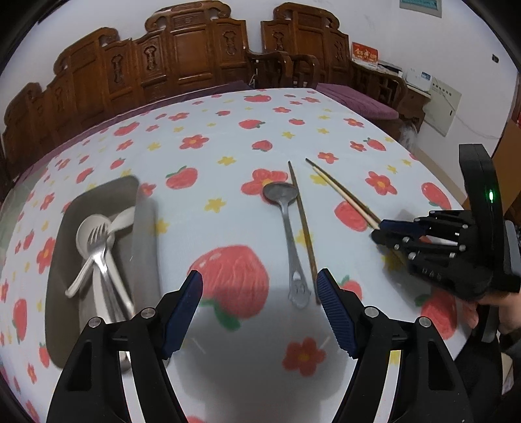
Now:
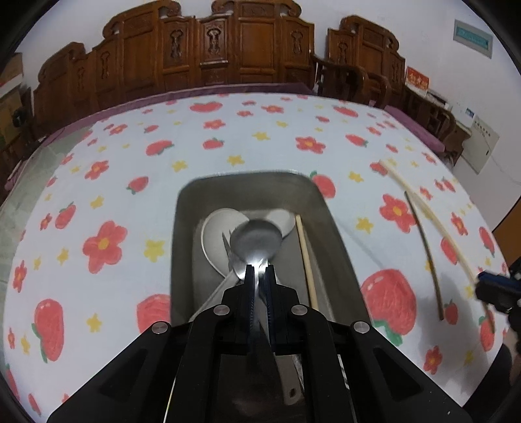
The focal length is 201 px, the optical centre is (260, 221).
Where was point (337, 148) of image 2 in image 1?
[221, 138]
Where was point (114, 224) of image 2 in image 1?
[52, 238]
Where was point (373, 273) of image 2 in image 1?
[209, 250]
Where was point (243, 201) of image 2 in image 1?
[108, 206]
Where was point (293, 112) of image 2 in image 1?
[196, 114]
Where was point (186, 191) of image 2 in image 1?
[70, 206]
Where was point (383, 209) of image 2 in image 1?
[247, 185]
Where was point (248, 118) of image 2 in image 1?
[153, 131]
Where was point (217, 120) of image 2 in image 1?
[128, 140]
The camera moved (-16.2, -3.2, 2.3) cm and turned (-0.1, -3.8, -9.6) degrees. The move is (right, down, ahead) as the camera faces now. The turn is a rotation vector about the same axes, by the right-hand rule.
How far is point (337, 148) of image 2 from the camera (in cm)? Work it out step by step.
Same point in image 1: (221, 138)
Lens distortion: too large to triangulate
Depth ≈ 32.4 cm
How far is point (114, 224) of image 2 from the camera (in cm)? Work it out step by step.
Same point in image 1: (52, 238)
Lens distortion: too large to triangulate
Depth ≈ 19.8 cm
